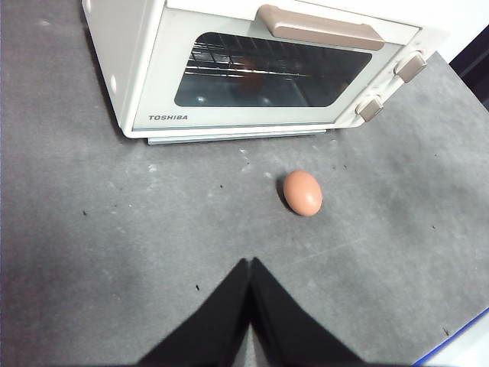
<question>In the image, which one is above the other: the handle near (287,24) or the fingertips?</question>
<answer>The handle near (287,24) appears above the fingertips in the image.</answer>
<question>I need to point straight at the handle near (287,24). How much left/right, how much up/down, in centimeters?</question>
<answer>2.8 centimeters right and 9.2 centimeters up in the end effector's frame.</answer>
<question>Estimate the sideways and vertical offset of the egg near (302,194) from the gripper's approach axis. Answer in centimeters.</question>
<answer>The sideways and vertical offset from the gripper's axis to the egg near (302,194) is 6.2 centimeters right and 8.7 centimeters down.</answer>
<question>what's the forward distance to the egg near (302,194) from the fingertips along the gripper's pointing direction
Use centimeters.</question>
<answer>28.1 centimeters or so.</answer>
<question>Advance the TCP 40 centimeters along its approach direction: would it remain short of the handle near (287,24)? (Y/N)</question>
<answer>N</answer>
